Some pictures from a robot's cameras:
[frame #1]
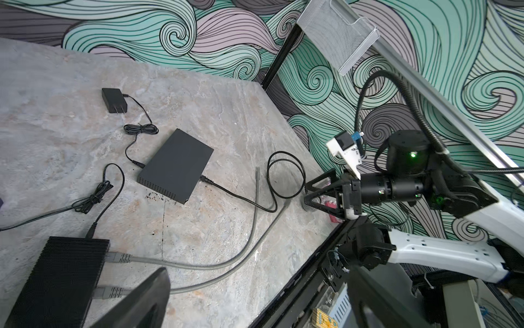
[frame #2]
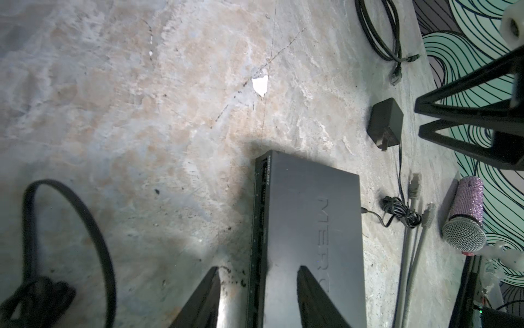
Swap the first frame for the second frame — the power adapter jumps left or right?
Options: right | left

right

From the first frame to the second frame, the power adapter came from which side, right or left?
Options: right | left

left

